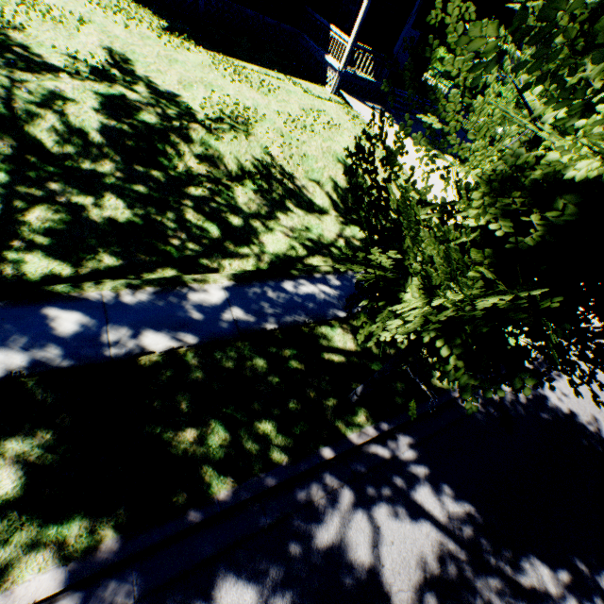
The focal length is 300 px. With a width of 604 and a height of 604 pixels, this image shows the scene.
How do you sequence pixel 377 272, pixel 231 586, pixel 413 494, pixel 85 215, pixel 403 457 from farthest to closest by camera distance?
pixel 85 215 → pixel 403 457 → pixel 413 494 → pixel 231 586 → pixel 377 272

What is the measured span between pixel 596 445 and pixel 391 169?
782 cm

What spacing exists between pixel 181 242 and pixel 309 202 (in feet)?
12.5

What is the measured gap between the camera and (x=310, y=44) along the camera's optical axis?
592 inches

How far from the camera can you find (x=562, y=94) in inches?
47.3

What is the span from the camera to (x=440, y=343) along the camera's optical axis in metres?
2.37

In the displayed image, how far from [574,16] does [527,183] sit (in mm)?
924

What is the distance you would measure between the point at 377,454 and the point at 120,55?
11476 millimetres

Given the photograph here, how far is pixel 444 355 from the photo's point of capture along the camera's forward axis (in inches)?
91.4

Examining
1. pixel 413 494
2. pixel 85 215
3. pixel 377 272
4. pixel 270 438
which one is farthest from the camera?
pixel 85 215

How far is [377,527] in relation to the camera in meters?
3.91

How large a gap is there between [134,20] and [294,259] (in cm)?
1076

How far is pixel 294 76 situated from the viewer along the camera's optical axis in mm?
13945

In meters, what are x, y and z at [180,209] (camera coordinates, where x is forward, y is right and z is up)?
(6.25, -2.51, 1.90)

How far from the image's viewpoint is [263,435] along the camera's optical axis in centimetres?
400

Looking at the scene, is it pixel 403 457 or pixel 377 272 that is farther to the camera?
pixel 403 457

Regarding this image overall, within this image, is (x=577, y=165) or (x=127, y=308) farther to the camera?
(x=127, y=308)

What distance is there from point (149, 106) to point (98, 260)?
4826mm

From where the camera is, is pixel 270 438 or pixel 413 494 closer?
pixel 270 438

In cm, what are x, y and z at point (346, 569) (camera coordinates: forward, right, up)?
(351, 52, -311)

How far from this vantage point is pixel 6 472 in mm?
2928

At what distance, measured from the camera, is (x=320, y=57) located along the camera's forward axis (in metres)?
14.8

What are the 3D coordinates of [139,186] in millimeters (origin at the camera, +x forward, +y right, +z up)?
(6145, -3312, 2352)
